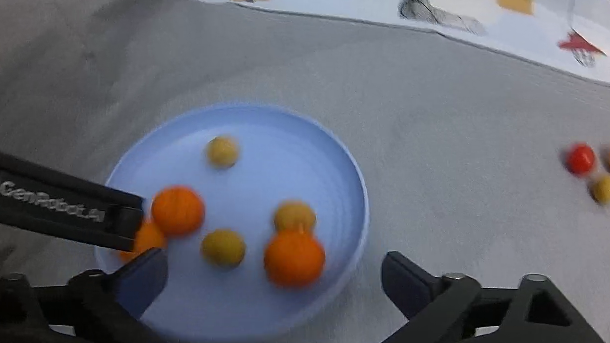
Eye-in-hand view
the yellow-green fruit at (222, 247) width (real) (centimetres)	2.9
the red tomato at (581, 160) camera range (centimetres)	25.1
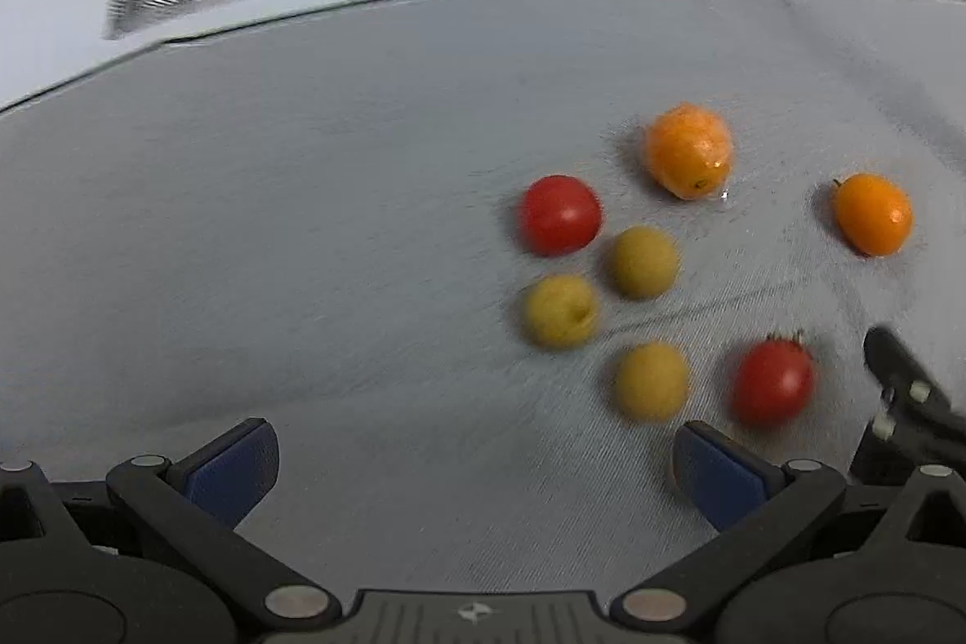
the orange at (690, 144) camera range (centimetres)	22.8
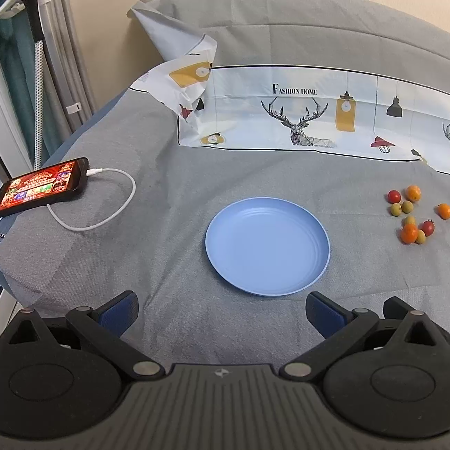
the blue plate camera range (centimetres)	41.3
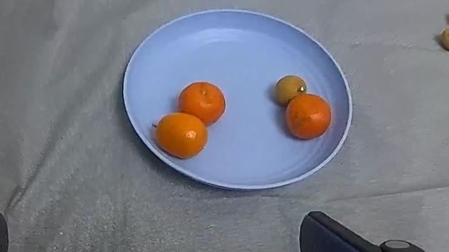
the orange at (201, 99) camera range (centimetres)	36.2
